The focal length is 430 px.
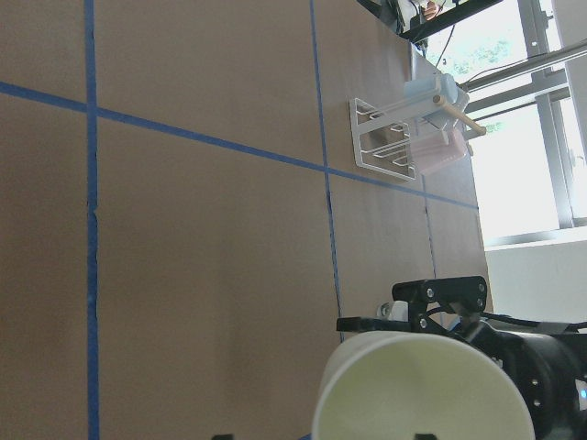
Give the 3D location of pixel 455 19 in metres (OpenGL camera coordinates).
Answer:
(0.433, 0.545, -1.142)

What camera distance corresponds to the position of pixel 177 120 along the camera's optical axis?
0.502m

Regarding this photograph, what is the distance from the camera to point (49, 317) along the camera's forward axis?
365mm

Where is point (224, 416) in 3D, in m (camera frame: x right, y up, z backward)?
(-0.080, -0.222, -0.487)

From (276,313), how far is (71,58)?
0.381m

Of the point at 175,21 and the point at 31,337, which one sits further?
the point at 175,21

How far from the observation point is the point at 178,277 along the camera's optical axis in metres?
0.470

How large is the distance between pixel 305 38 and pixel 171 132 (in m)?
0.364

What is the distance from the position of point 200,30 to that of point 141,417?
46.0 centimetres

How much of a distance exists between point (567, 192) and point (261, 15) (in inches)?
92.12

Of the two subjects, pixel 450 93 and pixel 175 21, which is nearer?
pixel 175 21

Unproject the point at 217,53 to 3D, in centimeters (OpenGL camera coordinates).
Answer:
(-10.2, 22.6, -56.9)

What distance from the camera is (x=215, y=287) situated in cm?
50.7

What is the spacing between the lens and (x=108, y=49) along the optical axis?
44.8cm

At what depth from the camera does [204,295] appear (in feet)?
1.614

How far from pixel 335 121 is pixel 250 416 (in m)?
0.505

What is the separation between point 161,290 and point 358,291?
384 mm

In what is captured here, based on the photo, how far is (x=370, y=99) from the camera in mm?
888

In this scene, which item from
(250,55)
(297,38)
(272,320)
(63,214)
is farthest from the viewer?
(297,38)

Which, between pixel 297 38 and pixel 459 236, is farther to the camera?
pixel 459 236

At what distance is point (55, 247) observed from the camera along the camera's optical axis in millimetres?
379

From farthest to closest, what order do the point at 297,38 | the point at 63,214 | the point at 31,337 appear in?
1. the point at 297,38
2. the point at 63,214
3. the point at 31,337

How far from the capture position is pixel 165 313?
45.0cm
